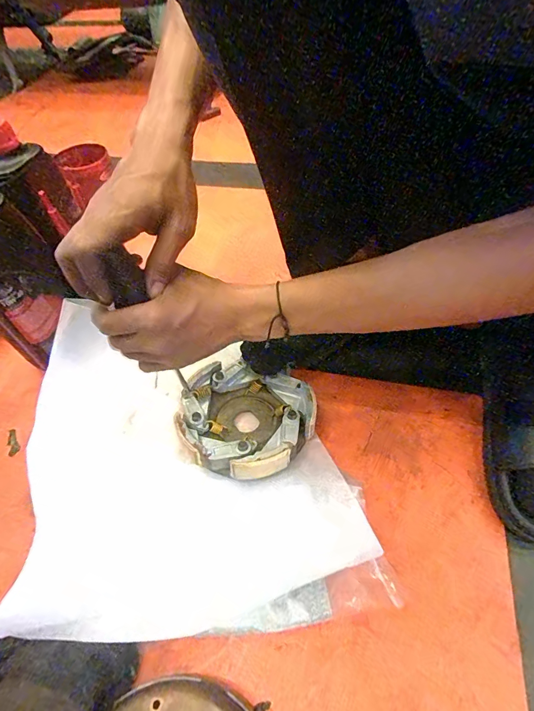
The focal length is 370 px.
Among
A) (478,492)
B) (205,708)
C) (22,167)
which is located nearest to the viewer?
(205,708)

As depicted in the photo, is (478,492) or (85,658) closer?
(85,658)

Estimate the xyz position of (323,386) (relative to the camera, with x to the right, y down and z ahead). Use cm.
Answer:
(6.6, 3.7, 43.1)

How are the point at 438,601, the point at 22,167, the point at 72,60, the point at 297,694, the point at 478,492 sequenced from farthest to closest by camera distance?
the point at 72,60 → the point at 22,167 → the point at 478,492 → the point at 438,601 → the point at 297,694

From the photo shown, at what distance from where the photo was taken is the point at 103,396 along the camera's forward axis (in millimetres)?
431

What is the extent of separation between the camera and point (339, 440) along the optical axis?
1.308ft

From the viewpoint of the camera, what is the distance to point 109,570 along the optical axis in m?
0.306

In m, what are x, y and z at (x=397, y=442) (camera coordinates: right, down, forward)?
(0.138, 0.092, 0.388)

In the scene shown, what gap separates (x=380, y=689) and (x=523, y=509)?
18.9cm

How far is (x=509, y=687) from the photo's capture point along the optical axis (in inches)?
10.53

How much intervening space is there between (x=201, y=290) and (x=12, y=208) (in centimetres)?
22.4

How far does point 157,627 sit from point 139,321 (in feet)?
0.751

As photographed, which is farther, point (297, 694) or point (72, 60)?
point (72, 60)

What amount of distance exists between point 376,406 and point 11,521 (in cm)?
40.2

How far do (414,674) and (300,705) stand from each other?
8.9 centimetres

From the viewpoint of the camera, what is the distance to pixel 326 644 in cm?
29.2

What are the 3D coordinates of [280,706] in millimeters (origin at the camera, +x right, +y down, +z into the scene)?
(10, 262, 273)

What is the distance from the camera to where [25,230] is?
0.377m

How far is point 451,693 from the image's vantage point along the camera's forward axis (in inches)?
10.62

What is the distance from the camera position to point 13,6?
1.232 metres

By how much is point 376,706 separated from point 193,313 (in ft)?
1.068

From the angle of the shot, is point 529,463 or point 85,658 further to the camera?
point 529,463

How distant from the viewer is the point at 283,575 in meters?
0.288
